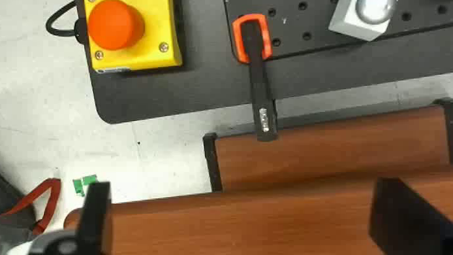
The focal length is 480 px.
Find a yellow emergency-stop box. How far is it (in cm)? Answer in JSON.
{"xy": [134, 58], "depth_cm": 42.1}
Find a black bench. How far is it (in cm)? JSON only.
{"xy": [190, 87], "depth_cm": 45.8}
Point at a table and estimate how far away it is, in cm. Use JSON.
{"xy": [198, 244], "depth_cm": 43.2}
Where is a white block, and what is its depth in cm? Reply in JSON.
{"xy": [354, 21], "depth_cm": 36.2}
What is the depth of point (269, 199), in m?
0.41
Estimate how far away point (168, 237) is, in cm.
43.8
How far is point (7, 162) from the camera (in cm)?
140.8
